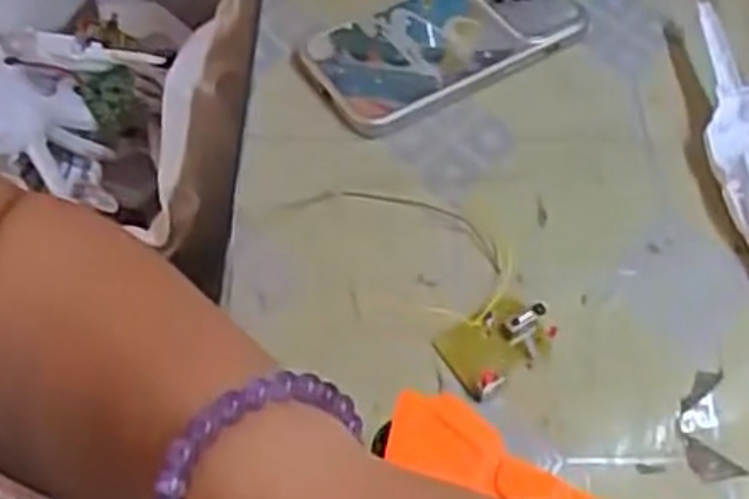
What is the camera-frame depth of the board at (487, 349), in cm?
40.5
